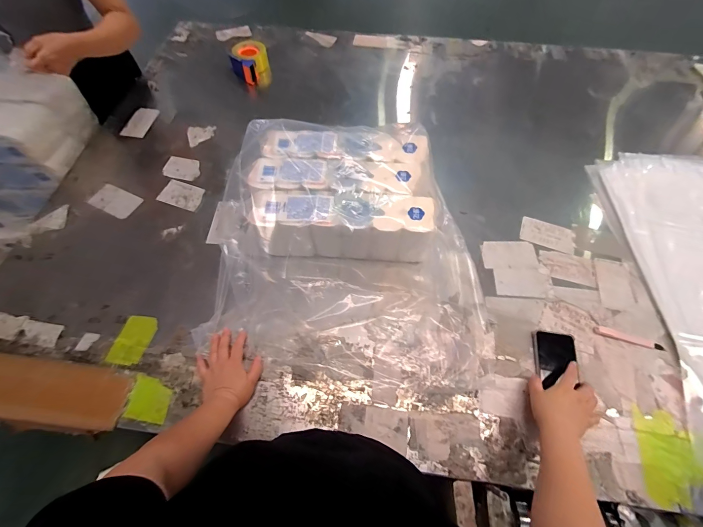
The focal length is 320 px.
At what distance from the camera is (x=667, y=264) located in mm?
734

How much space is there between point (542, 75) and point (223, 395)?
51.52 inches

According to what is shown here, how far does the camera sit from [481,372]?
628mm

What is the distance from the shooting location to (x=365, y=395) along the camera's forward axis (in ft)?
2.001

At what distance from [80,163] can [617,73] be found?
1.765 metres

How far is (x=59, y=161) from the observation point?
0.839 m

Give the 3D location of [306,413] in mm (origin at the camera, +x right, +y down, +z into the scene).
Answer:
(-83, 278, 589)

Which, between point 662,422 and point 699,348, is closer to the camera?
point 662,422

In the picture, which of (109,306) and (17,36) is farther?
(17,36)

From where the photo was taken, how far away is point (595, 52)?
3.742ft

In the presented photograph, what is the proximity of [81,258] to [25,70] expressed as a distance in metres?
0.443

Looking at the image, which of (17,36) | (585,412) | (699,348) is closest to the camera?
(585,412)

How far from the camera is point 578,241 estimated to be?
0.785 m

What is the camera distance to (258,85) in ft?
3.526

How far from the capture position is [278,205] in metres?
0.655

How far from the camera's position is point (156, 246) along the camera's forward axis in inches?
30.20

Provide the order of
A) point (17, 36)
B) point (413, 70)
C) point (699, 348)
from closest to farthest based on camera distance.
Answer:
point (699, 348), point (17, 36), point (413, 70)

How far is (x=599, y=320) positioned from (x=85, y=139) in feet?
4.619

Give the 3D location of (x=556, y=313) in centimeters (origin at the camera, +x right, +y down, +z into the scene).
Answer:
(44.4, 10.7, 68.8)

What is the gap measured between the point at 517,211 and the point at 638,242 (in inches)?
10.88

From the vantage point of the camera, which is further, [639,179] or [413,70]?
[413,70]

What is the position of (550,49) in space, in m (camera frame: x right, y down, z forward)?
(0.710, -0.762, 1.133)

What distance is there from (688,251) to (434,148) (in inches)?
26.37
